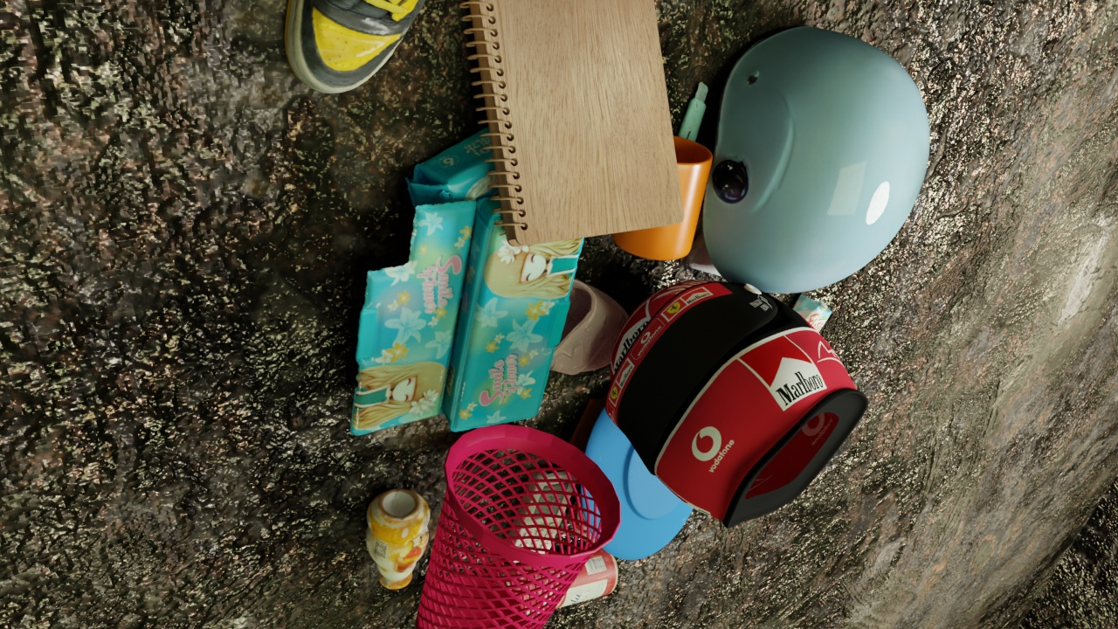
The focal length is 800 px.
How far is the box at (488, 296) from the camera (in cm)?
66.9
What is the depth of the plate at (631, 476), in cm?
94.8
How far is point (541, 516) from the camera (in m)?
0.947
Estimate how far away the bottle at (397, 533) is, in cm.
82.3
